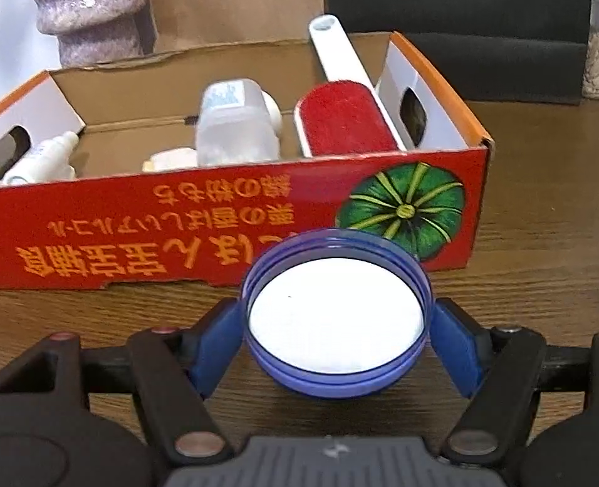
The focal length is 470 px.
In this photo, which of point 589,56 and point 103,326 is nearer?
point 103,326

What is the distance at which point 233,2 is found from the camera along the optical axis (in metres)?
0.429

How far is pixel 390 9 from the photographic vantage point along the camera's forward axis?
0.380 m

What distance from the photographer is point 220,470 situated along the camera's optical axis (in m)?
0.058

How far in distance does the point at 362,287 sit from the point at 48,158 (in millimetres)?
242

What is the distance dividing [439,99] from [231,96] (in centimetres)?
12.0

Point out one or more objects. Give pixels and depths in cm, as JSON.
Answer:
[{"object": "blue lid", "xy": [338, 314], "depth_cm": 15.9}, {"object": "dark wood-grain table", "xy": [561, 176], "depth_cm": 29.2}]

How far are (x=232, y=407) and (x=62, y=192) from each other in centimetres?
12.0

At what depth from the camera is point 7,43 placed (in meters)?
0.566

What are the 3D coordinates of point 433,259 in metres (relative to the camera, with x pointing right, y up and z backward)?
(0.066, -0.009, -0.224)

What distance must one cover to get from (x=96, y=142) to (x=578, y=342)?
399 mm

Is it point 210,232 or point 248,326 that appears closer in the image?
point 248,326

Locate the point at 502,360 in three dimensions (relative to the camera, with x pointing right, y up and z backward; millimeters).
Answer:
(41, -25, -87)

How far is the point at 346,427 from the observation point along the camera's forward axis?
168mm

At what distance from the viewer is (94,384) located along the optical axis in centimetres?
9.5

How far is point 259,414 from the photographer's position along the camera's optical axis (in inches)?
6.90

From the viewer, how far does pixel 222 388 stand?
0.187 m
